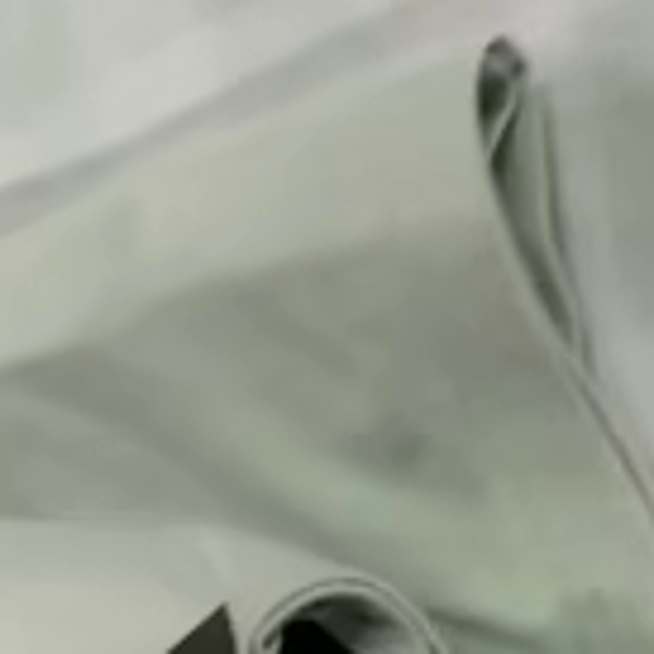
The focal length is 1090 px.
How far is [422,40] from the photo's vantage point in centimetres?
20.4

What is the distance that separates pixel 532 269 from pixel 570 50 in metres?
0.037

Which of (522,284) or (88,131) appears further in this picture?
(88,131)

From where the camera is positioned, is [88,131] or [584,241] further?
[88,131]

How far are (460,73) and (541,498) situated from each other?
0.079 meters

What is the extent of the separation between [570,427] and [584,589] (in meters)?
0.031

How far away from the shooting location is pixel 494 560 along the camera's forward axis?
21.3 cm

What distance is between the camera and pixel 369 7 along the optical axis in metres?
0.204

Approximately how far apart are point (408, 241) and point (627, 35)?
0.165ft

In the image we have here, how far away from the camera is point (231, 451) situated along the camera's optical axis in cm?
23.7

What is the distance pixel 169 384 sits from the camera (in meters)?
0.240

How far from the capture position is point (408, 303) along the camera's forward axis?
21.0cm

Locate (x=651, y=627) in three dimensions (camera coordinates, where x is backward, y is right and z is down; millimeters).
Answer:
(-199, 59, 55)

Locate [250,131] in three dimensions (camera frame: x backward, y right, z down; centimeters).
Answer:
(-22.8, -1.6, -4.0)

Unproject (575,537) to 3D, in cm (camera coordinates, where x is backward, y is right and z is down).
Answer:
(-20.5, 4.6, 3.9)

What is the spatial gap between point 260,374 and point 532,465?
0.060 meters

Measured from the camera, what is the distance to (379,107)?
0.685 ft

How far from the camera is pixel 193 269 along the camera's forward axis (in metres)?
0.232

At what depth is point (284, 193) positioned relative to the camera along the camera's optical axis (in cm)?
22.1

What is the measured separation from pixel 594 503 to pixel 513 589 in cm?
2.4
